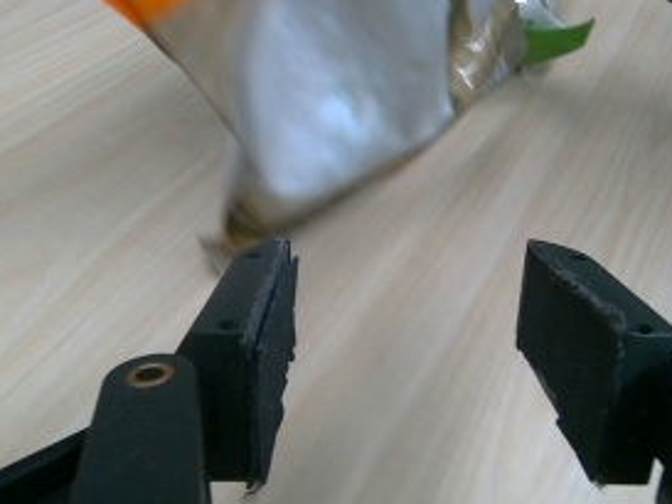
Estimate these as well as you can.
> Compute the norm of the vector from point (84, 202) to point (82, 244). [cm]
The estimated distance from point (82, 244) to point (84, 202) is 1.9 cm.
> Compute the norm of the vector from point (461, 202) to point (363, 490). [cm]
The estimated distance from point (363, 490) to point (461, 202) is 12.1 cm.
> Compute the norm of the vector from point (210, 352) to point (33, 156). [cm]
The estimated distance from point (33, 156) to point (210, 352) is 18.3 cm.
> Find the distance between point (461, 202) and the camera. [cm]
The distance between the camera and point (461, 202) comes out to 22.2 cm.
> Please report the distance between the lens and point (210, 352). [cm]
Relative to the camera, point (210, 352) sits at a depth of 7.3 cm.
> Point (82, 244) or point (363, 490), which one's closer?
Comparing point (363, 490) and point (82, 244), the smaller distance from the camera belongs to point (363, 490).
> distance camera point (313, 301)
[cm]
The camera sees point (313, 301) at a depth of 18.9 cm.
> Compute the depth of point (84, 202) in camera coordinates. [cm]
The camera is separated from point (84, 202) by 20.5 cm.
